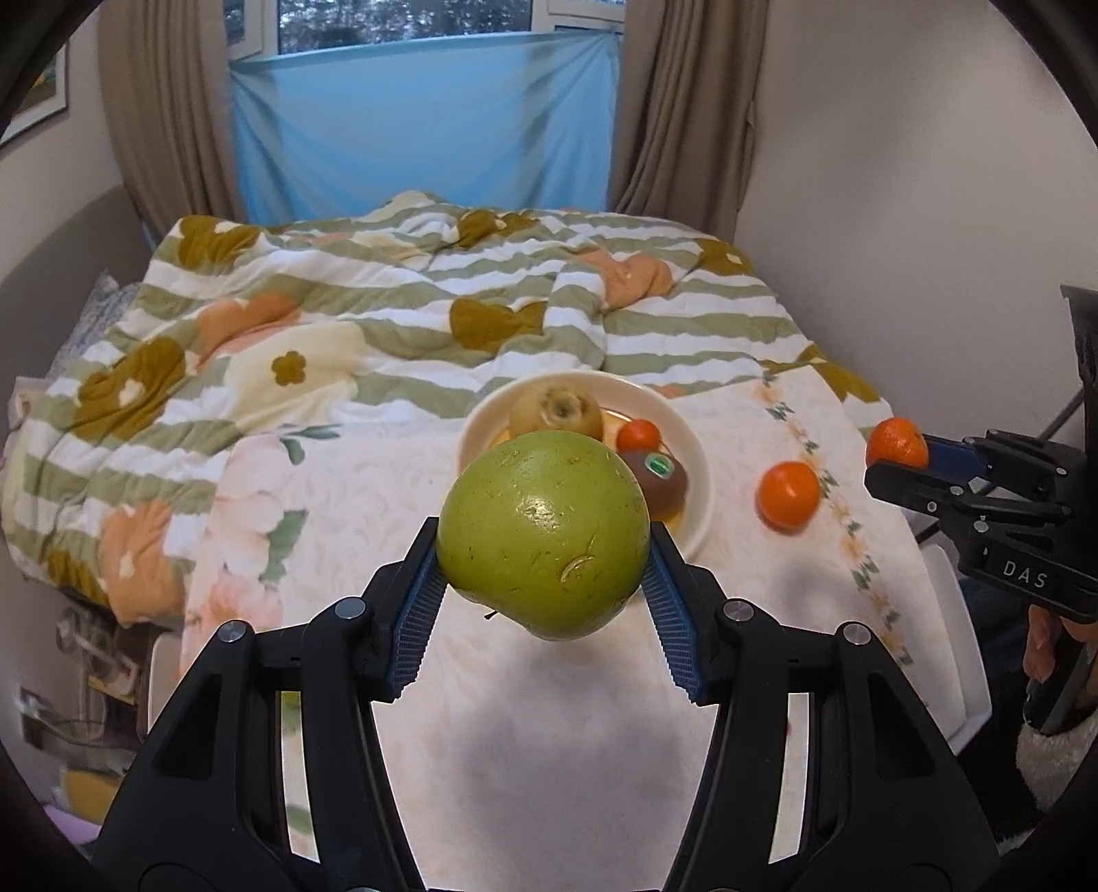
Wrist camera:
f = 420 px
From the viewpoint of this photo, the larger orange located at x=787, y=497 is 29.6 cm away.
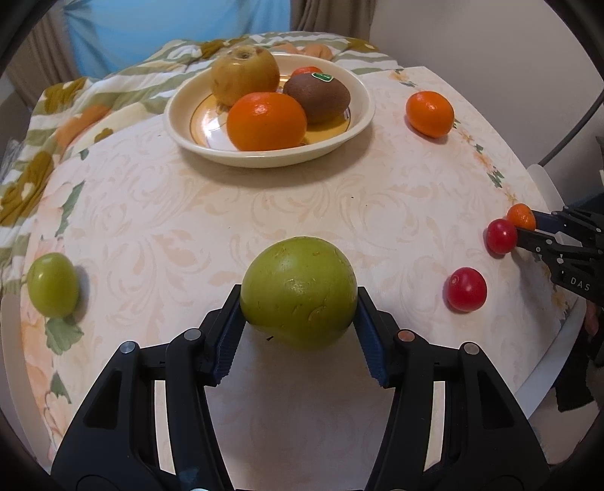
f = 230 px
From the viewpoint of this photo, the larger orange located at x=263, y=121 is 13.9 cm away.
